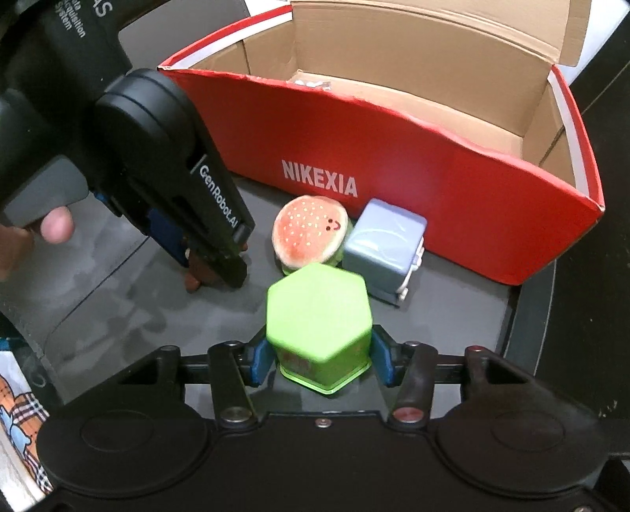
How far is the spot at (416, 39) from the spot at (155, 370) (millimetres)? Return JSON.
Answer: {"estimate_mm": 339}
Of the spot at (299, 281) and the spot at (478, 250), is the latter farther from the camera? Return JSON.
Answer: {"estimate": true}
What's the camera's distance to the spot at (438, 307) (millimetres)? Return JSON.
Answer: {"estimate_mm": 183}
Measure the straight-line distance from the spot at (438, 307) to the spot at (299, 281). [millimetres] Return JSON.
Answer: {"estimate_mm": 105}
